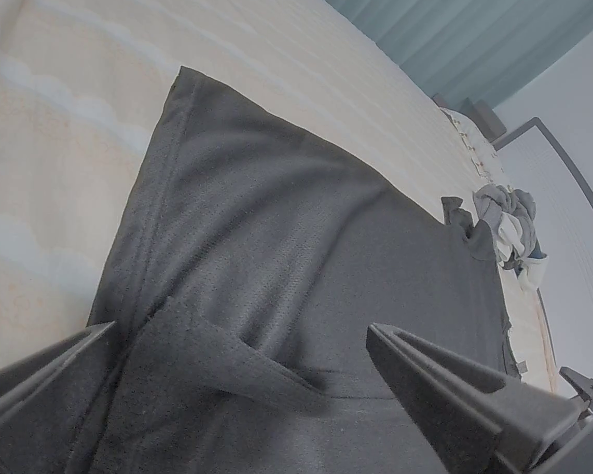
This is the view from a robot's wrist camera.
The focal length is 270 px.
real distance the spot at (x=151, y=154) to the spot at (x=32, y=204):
2.4 inches.
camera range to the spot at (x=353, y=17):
46.5 inches.
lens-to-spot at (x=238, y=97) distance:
6.5 inches.
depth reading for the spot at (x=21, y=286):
2.5 inches.
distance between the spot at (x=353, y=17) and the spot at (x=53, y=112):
64.0 inches.
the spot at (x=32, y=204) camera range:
2.9 inches.
